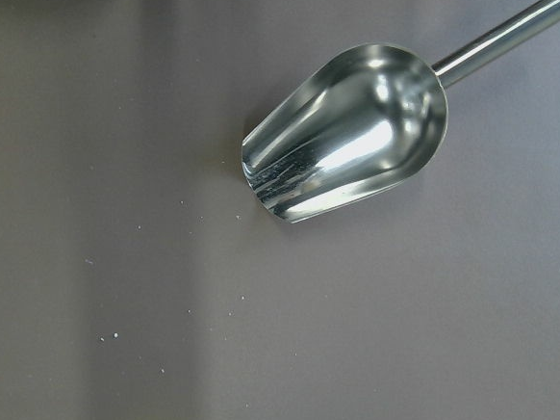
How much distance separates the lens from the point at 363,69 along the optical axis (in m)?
0.308

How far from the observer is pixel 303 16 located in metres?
0.334

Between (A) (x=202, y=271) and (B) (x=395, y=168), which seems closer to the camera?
(B) (x=395, y=168)

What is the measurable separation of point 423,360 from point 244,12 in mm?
303

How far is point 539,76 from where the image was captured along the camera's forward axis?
34.1cm

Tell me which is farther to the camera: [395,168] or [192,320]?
[192,320]

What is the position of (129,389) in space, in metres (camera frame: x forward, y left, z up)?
(0.347, 0.118, -0.141)

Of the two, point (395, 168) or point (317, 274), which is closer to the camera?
point (395, 168)

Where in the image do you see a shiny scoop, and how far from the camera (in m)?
[349,140], 0.317 m

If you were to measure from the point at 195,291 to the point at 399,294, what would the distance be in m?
0.159

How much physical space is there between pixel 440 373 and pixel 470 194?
0.144 metres

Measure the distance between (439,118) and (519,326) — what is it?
182mm

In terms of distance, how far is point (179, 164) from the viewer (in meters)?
0.338

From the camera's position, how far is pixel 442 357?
1.158ft

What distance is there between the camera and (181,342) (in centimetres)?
34.6

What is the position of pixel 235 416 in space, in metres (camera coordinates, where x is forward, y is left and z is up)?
(0.351, 0.035, -0.164)

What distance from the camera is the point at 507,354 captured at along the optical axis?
354mm

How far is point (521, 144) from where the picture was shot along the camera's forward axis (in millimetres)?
344
